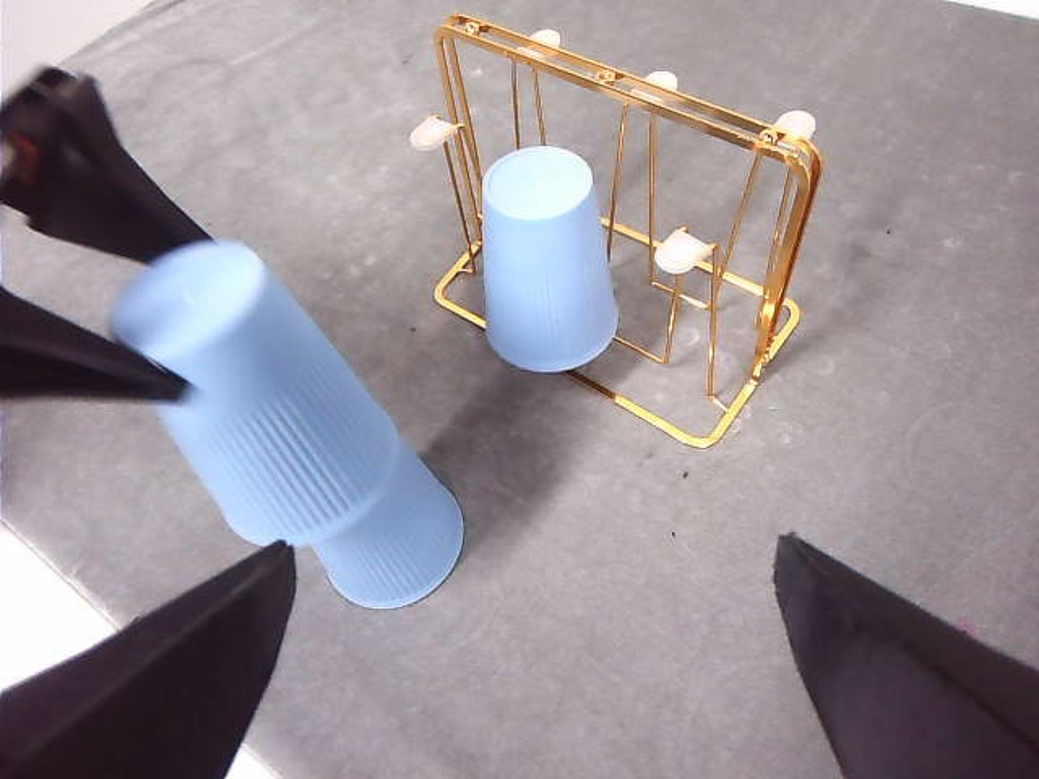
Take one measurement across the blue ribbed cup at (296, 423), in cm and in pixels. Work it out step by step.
Actual size ≈ 7.2 cm
Edge pixels: (210, 492), (354, 377)
Apparent size = √((354 − 210)² + (492 − 377)²) = 184 px
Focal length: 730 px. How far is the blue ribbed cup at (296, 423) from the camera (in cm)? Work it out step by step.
Depth = focal length × actual size ÷ apparent size = 730 × 7.2 ÷ 184 = 28.6 cm
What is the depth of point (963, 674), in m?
0.079
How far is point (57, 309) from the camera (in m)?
0.568
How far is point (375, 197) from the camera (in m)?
0.598
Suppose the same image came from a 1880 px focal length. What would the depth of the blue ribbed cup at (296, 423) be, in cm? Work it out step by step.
Depth = focal length × actual size ÷ apparent size = 1880 × 7.2 ÷ 184 = 73.6 cm
